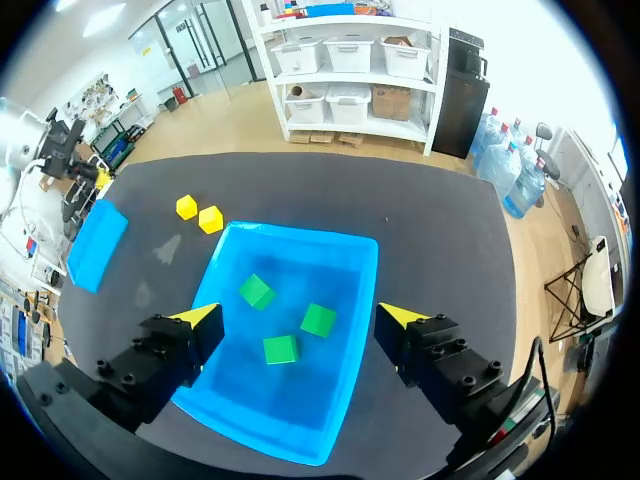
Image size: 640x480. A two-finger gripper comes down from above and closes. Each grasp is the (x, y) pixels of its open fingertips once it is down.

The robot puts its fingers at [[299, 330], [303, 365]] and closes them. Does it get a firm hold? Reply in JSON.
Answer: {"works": false, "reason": "blocked"}

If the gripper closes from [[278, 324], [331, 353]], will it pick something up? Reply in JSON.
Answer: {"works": false, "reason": "slips"}

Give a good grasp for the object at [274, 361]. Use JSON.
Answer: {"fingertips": [[282, 332], [287, 367]]}

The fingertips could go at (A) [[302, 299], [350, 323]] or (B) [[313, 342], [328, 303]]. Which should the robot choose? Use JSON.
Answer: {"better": "B", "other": "blocked"}

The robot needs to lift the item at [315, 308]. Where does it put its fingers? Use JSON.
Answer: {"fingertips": [[313, 348], [325, 296]]}

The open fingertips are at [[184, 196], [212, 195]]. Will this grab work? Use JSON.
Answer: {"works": false, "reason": "misses"}

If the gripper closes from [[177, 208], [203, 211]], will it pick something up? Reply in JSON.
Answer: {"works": true}

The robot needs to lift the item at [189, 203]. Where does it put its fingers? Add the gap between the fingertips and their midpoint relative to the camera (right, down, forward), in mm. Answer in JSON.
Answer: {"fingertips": [[178, 216], [201, 202]], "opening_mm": 57, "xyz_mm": [-226, -46, 360]}

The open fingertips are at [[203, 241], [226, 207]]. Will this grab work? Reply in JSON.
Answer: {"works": true}

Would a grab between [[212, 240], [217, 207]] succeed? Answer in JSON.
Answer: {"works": true}

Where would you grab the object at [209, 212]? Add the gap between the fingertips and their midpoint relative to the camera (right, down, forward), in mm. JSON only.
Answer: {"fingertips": [[198, 237], [230, 209]], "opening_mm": 73, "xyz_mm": [-157, -17, 330]}

